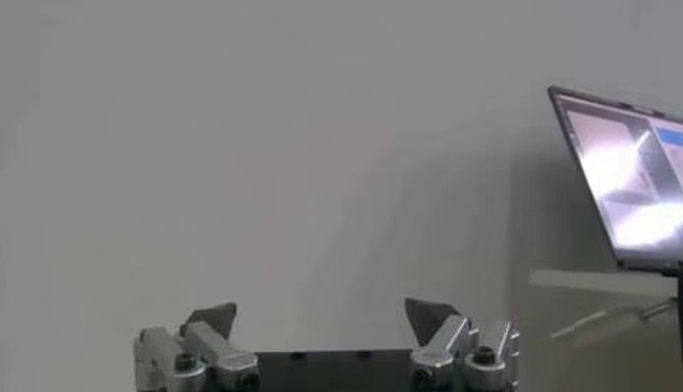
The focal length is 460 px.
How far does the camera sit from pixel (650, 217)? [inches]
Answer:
It's about 24 inches away.
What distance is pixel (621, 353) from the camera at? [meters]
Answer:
0.75 meters.
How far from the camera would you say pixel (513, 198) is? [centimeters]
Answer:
73 centimeters, roughly.
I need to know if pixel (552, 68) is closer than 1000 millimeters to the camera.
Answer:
Yes.
